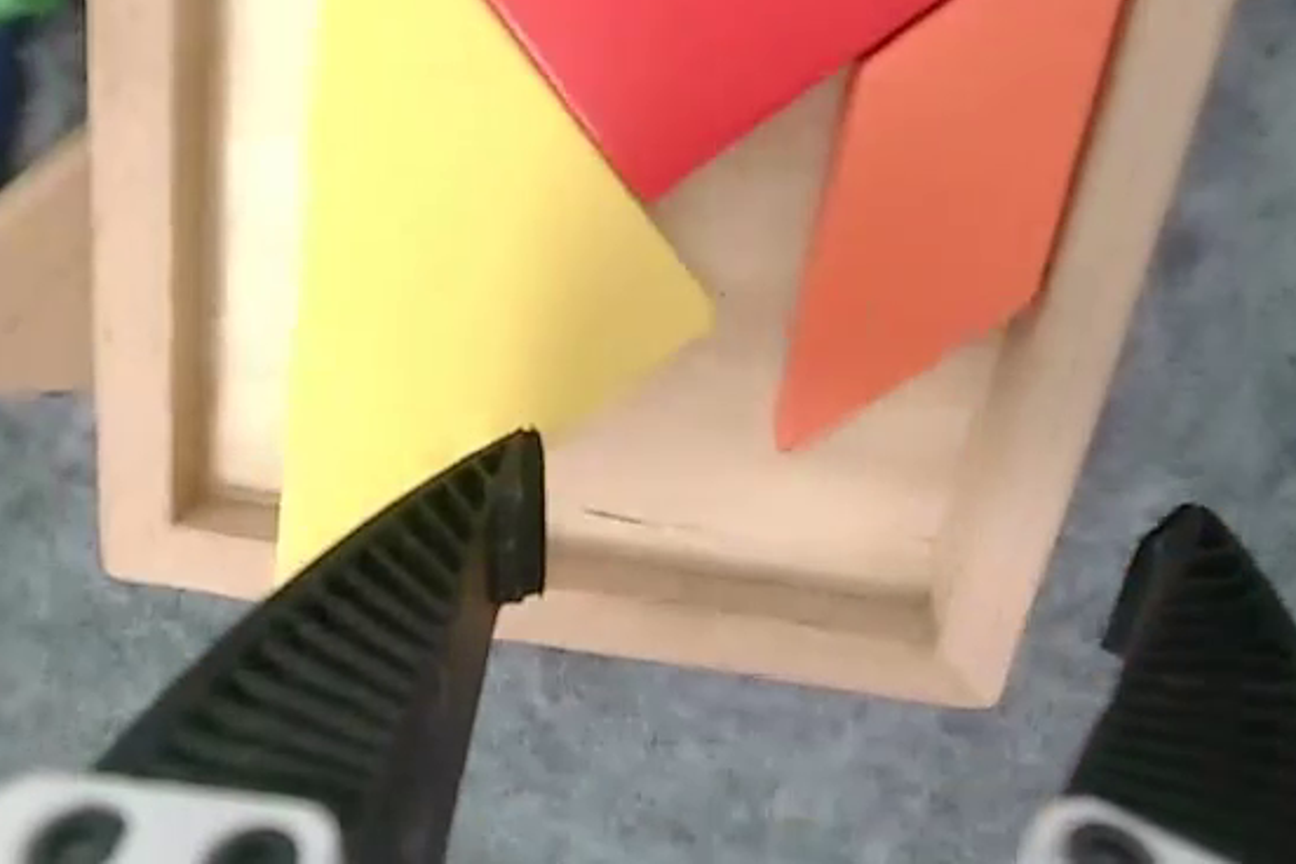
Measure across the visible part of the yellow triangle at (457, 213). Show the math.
Actual span ~ 4.3 cm
Endpoints: (303, 202), (657, 228)
Span in pixels = sqrt((657 - 303)**2 + (228 - 202)**2) = 355 px
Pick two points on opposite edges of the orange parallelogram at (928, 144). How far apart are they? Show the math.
Actual span ~ 2.7 cm
Endpoints: (843, 119), (1071, 186)
Span in pixels = sqrt((1071 - 843)**2 + (186 - 119)**2) = 238 px
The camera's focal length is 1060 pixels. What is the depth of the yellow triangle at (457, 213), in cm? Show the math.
Depth = focal length * actual span / span in pixels = 1060 * 4.3 / 355 = 12.8 cm
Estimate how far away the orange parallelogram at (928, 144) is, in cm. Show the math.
Depth = focal length * actual span / span in pixels = 1060 * 2.7 / 238 = 12.0 cm
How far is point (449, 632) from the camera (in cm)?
9.5
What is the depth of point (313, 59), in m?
0.12
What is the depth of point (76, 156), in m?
0.12
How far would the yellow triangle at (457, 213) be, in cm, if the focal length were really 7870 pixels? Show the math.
Depth = focal length * actual span / span in pixels = 7870 * 4.3 / 355 = 95.3 cm
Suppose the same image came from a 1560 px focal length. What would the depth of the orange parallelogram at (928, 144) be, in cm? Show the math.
Depth = focal length * actual span / span in pixels = 1560 * 2.7 / 238 = 17.7 cm
